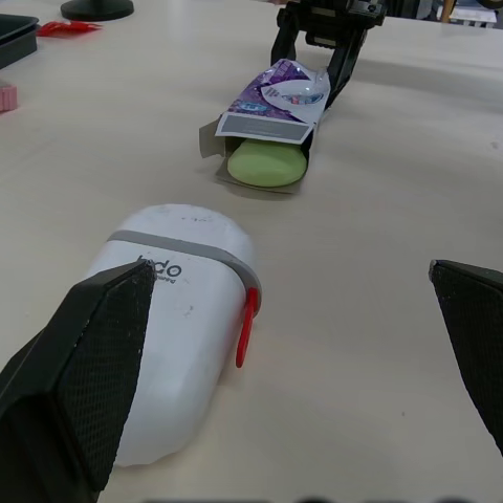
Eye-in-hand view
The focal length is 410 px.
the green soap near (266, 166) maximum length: 2.1 inches.
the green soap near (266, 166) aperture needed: 1.2 inches.
